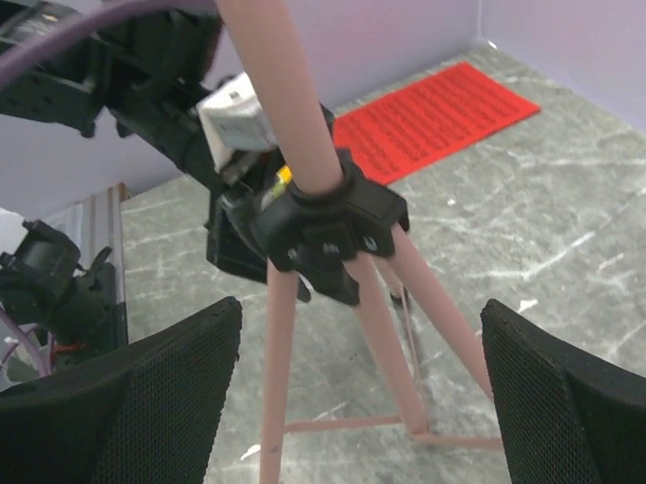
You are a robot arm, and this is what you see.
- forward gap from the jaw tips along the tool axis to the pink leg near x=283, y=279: 50mm.
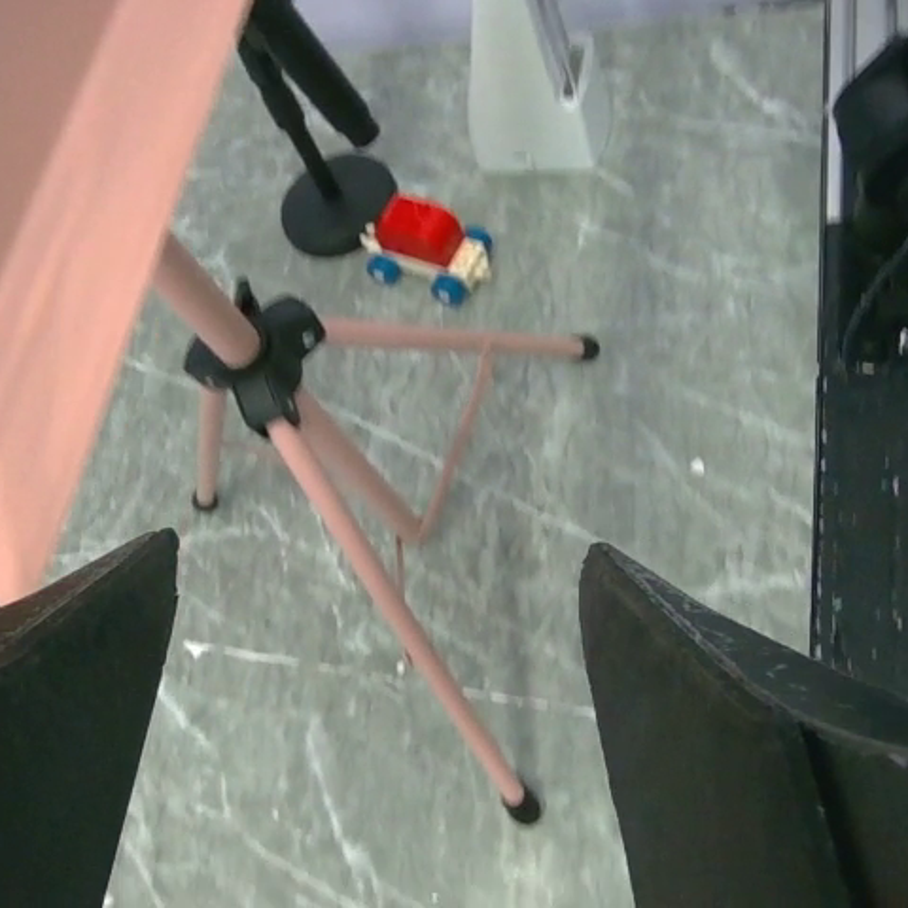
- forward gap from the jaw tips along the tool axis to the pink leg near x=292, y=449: 142mm.
